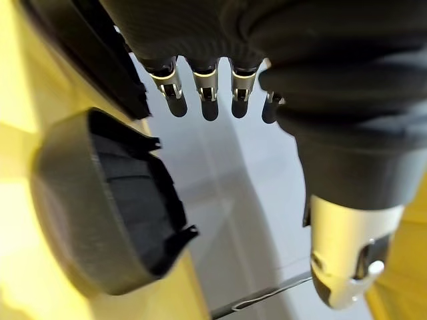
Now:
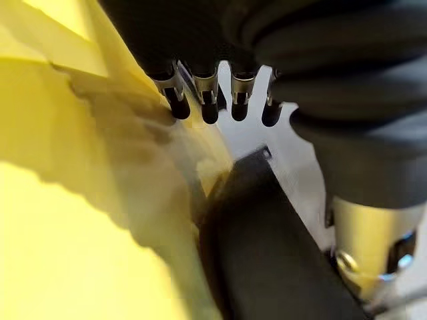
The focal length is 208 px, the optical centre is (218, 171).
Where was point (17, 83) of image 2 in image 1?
out of view
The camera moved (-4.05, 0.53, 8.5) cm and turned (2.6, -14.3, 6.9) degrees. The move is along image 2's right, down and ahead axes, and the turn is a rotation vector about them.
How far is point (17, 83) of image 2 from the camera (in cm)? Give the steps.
In image 1: out of view, so can't triangulate
Estimated depth ≈ 7.7 cm
